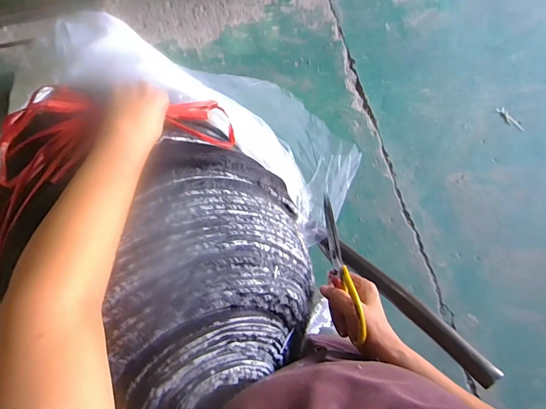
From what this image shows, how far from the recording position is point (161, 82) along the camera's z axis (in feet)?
2.319

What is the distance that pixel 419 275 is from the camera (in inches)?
61.12

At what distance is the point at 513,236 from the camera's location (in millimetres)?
1584

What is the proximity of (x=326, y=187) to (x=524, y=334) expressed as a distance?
1344 millimetres

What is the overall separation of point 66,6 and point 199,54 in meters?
0.857

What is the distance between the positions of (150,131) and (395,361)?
41.6 cm

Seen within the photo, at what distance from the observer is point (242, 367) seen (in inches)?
15.85

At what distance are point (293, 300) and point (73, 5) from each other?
2.406 metres

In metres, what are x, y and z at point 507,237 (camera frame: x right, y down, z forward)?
(1.034, 0.146, 1.585)

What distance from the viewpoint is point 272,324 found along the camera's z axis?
433 millimetres

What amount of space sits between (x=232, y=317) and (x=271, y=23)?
1970 mm

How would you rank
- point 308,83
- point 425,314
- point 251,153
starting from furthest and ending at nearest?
point 308,83 > point 251,153 > point 425,314

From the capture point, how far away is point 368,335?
0.452m

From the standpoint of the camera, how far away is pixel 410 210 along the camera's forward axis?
166.7 centimetres

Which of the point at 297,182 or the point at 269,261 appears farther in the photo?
the point at 297,182

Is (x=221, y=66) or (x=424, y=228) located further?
(x=221, y=66)

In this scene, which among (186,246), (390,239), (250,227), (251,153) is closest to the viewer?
(186,246)

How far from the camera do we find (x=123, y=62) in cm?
75.0

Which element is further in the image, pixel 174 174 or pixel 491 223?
pixel 491 223

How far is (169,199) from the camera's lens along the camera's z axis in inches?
15.88

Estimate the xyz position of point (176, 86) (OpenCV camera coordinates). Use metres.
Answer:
(-0.187, -0.229, 0.706)

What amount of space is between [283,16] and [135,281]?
2.026 m

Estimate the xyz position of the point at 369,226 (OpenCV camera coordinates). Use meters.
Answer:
(0.431, 0.100, 1.617)
